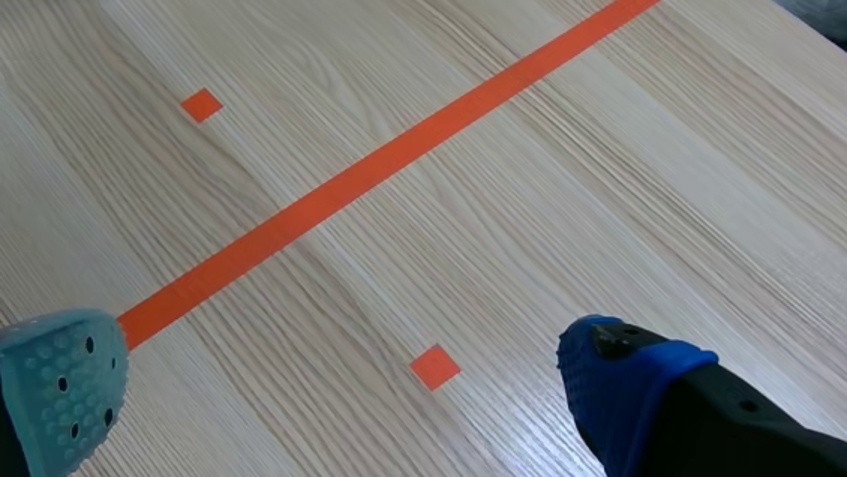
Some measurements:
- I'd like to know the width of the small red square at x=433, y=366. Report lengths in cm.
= 2.0
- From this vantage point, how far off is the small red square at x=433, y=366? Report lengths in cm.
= 31.0
